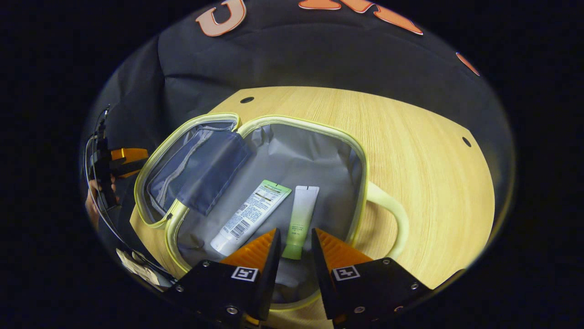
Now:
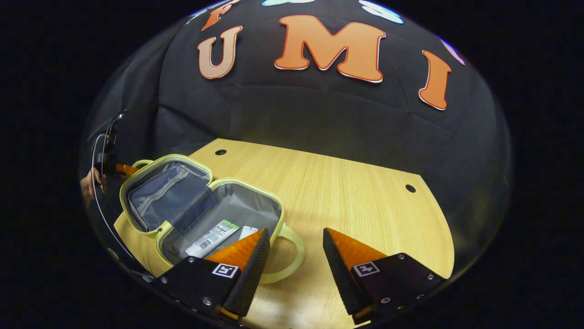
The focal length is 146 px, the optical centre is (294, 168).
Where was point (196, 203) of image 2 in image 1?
[219, 162]
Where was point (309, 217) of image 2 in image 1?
[385, 165]
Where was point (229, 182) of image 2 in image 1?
[266, 123]
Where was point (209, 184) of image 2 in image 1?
[237, 129]
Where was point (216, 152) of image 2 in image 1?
[241, 101]
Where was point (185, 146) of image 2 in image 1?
[203, 107]
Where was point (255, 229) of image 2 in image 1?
[316, 187]
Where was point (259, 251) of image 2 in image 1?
on the gripper
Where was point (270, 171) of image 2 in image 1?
[317, 111]
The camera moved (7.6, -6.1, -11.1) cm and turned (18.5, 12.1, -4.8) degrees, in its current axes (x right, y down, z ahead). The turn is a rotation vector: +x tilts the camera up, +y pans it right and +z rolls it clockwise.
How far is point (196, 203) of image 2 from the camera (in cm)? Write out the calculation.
In image 1: (219, 162)
Lens distortion: too large to triangulate
Estimated depth ≈ 29.4 cm
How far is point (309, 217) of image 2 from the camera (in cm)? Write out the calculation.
In image 1: (385, 165)
Lens distortion: too large to triangulate
Estimated depth ≈ 37.0 cm
